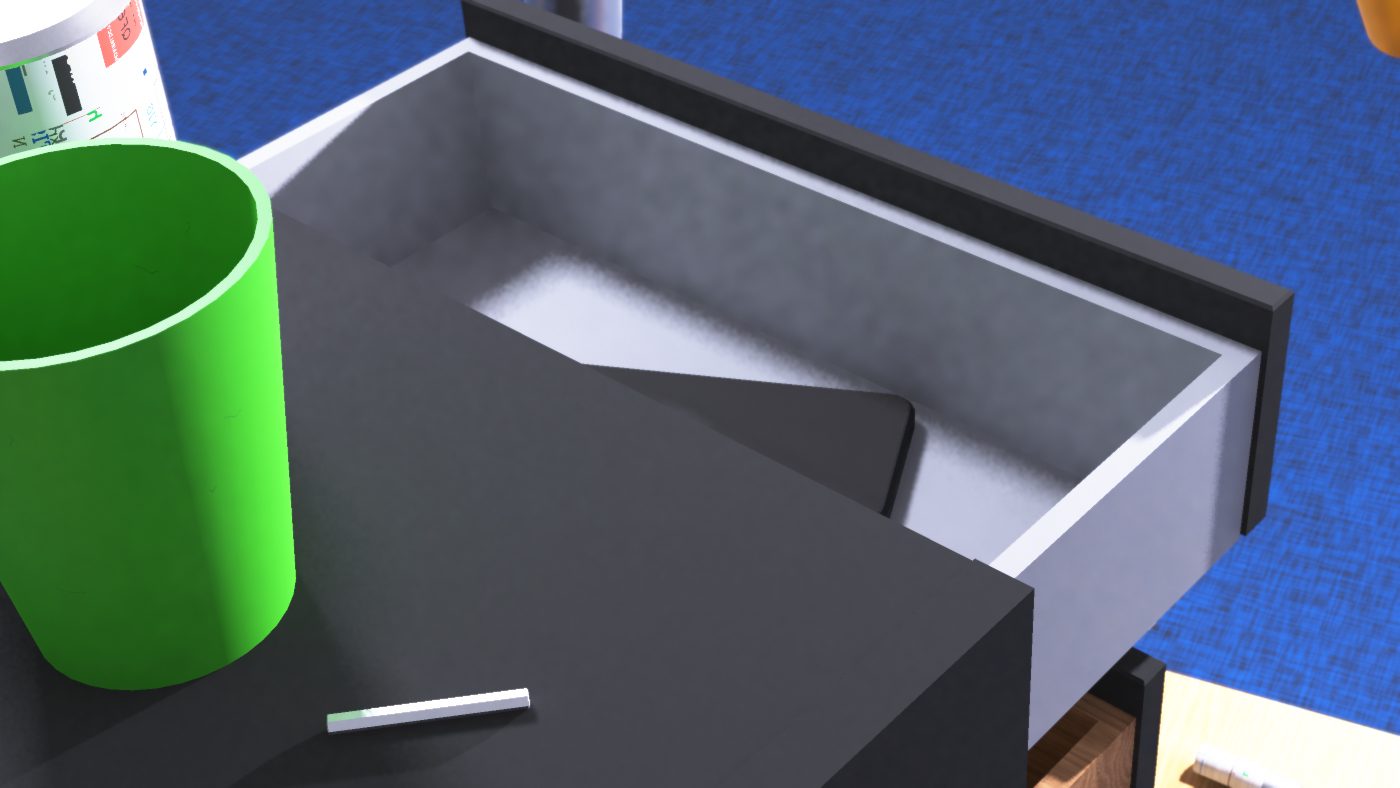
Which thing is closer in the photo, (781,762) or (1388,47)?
(781,762)

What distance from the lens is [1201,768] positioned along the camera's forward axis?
39.23 inches

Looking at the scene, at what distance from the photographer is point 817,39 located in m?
3.276

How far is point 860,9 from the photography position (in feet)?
10.982

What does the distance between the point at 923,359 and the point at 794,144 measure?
83 millimetres

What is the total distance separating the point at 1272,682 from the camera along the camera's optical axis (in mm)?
2117

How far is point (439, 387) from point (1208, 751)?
0.569 meters

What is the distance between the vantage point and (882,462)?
66.5 cm

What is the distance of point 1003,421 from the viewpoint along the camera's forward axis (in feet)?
2.221

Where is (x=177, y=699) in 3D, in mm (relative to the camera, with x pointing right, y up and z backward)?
(-117, -68, -467)

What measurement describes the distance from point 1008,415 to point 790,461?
0.237 ft

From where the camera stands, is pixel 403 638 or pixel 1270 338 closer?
pixel 403 638

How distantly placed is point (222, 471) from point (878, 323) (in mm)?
304

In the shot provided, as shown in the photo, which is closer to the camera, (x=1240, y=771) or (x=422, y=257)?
(x=422, y=257)

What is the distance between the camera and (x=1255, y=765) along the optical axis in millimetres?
989

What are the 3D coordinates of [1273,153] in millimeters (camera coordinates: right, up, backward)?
(801, 336, -2920)

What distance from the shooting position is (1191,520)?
23.89 inches
